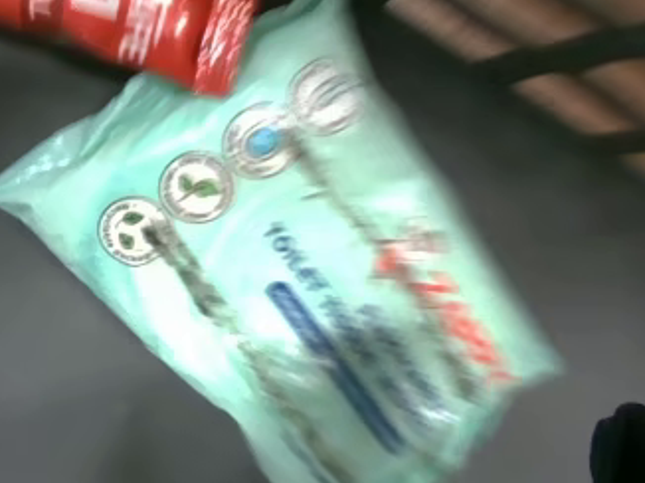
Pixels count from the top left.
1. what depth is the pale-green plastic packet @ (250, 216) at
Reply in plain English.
130 millimetres.
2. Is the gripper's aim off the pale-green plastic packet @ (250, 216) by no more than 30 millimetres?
yes
